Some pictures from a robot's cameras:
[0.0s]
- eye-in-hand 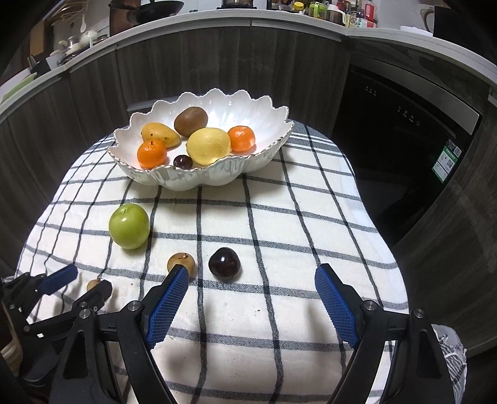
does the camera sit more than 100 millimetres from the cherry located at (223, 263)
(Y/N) Y
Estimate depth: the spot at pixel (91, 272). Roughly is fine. Maybe 157 millimetres.
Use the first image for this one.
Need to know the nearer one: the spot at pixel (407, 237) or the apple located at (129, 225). The apple located at (129, 225), I think.
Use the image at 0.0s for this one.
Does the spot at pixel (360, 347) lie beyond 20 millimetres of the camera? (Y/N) Y
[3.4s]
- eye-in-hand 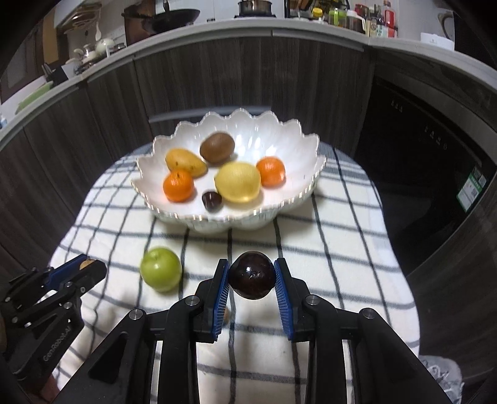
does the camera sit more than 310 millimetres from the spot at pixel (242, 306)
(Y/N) N
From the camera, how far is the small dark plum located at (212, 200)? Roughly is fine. About 253 millimetres from the camera.
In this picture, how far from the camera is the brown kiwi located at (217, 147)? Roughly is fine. The camera is 306 millimetres from the brown kiwi located at (217, 147).
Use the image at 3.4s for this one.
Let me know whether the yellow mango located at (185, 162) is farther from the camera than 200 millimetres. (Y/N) Y
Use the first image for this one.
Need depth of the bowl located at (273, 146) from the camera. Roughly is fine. That's 198 millimetres.
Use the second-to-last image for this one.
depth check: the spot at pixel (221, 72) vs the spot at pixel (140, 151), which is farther The spot at pixel (221, 72).
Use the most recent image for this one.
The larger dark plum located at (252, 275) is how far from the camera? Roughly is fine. It's roughly 104 millimetres from the lens.
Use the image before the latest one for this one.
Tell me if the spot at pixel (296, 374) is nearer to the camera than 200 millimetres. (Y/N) Y
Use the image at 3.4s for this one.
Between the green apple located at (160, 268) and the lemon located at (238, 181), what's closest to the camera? The green apple, I think.
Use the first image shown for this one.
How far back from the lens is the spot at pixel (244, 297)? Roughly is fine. It's about 162 millimetres away.
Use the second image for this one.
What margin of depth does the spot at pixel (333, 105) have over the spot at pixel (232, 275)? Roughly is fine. The spot at pixel (333, 105) is farther by 540 millimetres.
